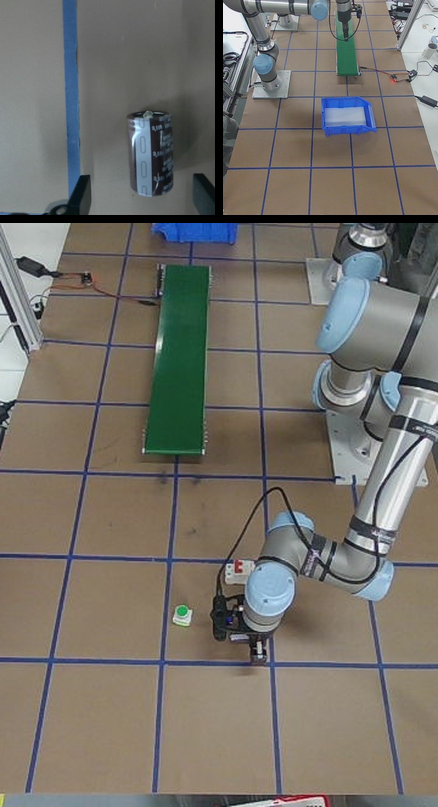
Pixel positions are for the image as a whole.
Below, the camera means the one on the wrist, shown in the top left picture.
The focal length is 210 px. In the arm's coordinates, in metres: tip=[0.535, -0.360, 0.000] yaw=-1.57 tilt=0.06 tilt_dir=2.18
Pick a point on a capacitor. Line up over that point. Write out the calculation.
Capacitor: pixel (152, 155)
Going straight down, the gripper lands at: (140, 180)
Error right in the picture ≈ 0.007 m
Error up in the picture ≈ 0.033 m
Picture right, in the arm's axes = (cos(yaw), sin(yaw)) = (cos(-1.57), sin(-1.57)) = (0.001, -1.000)
Picture up, in the arm's axes = (-sin(yaw), cos(yaw)) = (1.000, 0.001)
Move = error right × picture right + error up × picture up = 0.007 × (0.001, -1.000) + 0.033 × (1.000, 0.001) = (0.033, -0.007) m
Target = tip + move = (0.535, -0.360) + (0.033, -0.007) = (0.568, -0.367) m
Distance to move = √(0.033² + (-0.007)²) = 0.034 m
Lined up before moving (within 0.02 m)? 0.034 ≥ 0.02, so no
